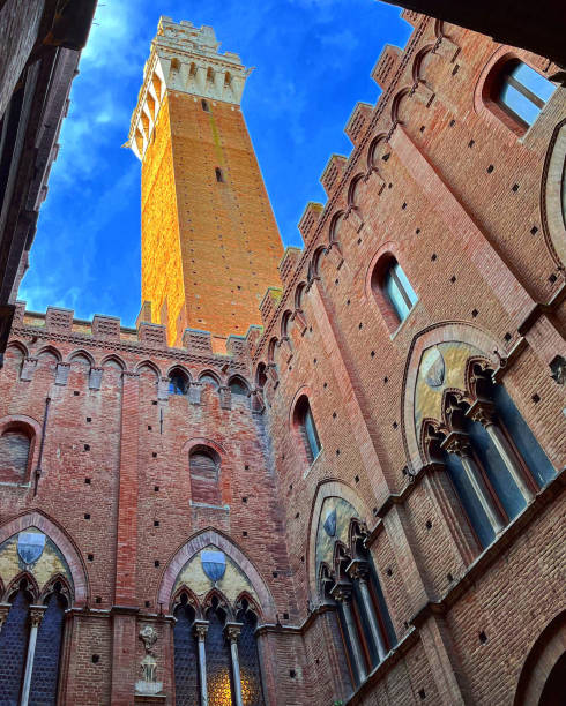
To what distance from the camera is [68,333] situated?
15867 mm

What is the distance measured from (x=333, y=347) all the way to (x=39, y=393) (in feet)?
19.5

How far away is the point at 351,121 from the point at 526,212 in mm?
6046

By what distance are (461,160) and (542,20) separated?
590cm

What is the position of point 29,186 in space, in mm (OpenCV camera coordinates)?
(-3006, -1979, 8625)

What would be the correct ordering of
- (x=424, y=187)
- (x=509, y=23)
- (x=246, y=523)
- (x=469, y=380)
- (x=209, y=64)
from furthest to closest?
1. (x=209, y=64)
2. (x=246, y=523)
3. (x=424, y=187)
4. (x=469, y=380)
5. (x=509, y=23)

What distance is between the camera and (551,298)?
827cm

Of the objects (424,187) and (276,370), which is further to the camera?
(276,370)

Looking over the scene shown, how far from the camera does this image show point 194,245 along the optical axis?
24.8 meters

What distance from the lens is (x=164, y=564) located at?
12727 millimetres

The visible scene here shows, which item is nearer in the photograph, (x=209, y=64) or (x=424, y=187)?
(x=424, y=187)

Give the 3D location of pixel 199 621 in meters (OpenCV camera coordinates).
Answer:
(-1.41, 4.53, 12.26)

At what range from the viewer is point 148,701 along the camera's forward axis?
35.5 feet

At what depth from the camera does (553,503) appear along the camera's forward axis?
777 centimetres

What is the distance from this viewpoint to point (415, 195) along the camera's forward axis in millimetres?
11852

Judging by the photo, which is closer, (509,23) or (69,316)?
(509,23)

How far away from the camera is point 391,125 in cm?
1292

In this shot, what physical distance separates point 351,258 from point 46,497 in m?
7.04

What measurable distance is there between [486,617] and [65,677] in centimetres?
629

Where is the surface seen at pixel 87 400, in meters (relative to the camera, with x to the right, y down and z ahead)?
(-3.99, 0.98, 14.84)

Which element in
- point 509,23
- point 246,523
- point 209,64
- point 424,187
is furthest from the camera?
point 209,64

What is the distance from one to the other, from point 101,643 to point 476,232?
8.34 metres

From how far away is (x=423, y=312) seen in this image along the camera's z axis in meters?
11.1
